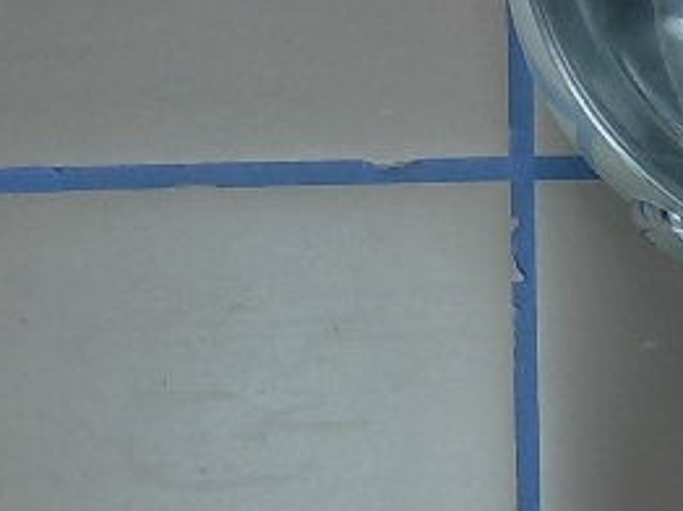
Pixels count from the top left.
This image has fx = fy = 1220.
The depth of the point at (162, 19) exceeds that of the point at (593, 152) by 4.8 in.
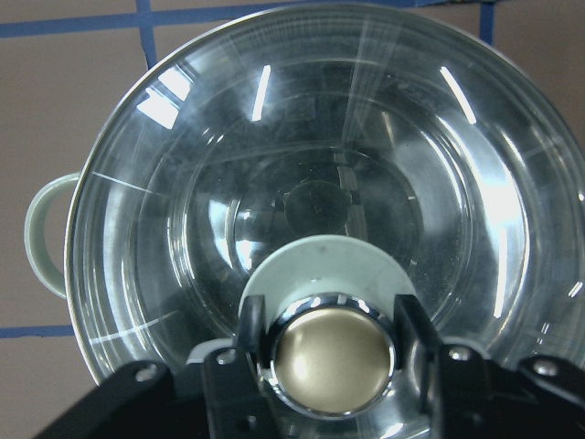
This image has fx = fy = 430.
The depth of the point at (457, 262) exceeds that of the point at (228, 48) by 2.2 in.
